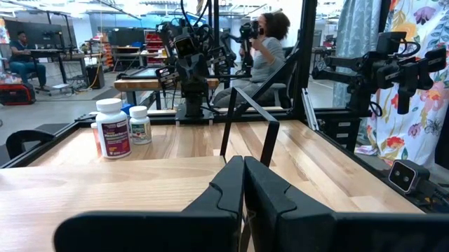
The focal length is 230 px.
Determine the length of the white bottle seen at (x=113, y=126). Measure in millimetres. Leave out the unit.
132
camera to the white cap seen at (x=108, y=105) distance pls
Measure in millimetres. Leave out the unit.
482
